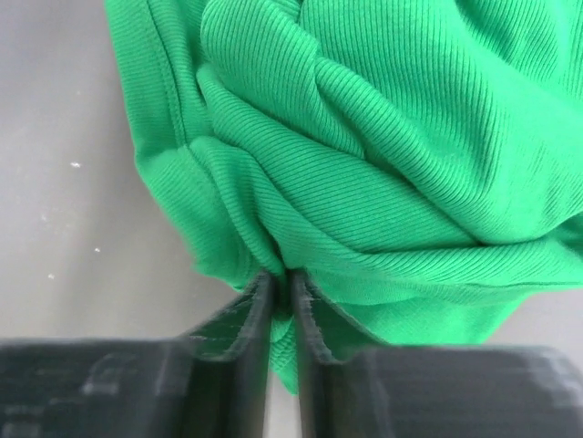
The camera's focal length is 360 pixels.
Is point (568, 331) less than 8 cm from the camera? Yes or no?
No.
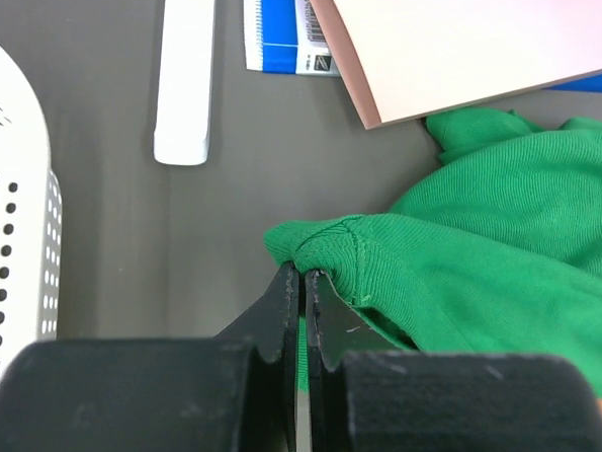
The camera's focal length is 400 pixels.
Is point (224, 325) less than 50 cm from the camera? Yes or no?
Yes.
